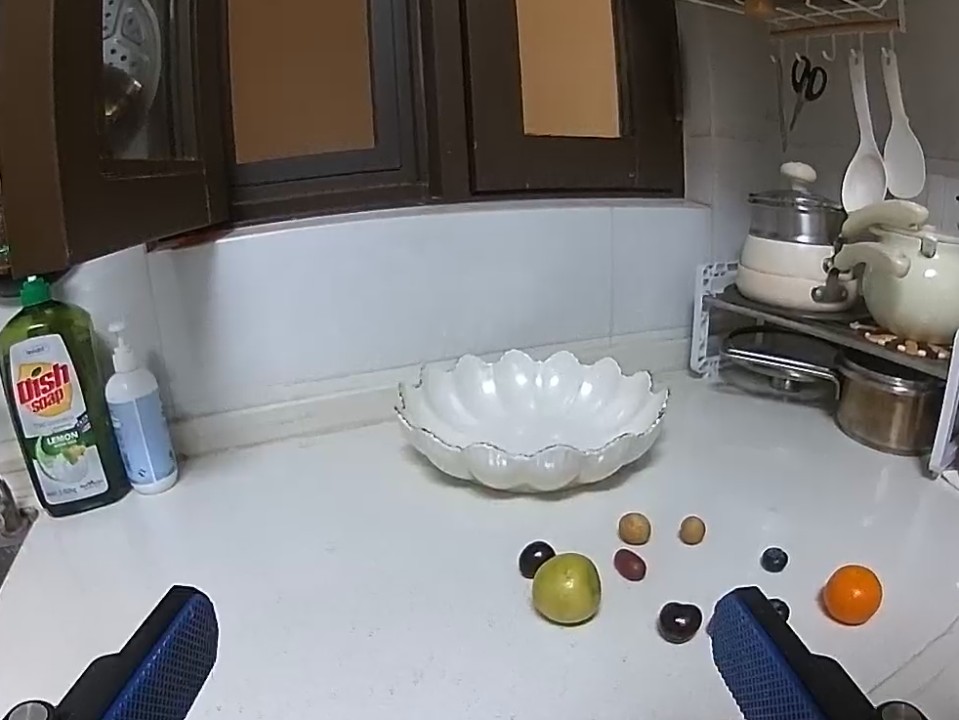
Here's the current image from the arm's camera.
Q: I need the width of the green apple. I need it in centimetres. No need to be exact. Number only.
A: 5
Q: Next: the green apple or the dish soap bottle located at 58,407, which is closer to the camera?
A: green apple
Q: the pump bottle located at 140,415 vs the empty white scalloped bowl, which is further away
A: empty white scalloped bowl
